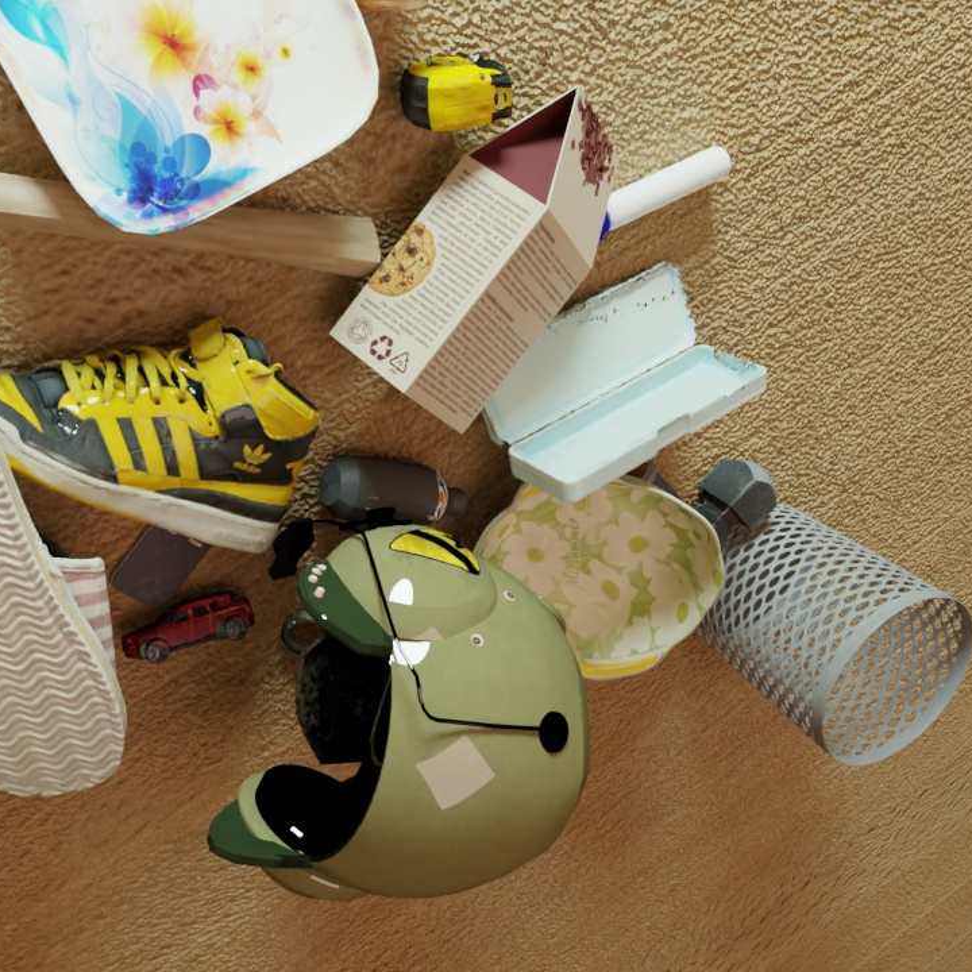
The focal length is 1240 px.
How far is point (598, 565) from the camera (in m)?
0.909
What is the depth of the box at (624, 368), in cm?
86.3
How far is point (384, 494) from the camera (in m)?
0.843
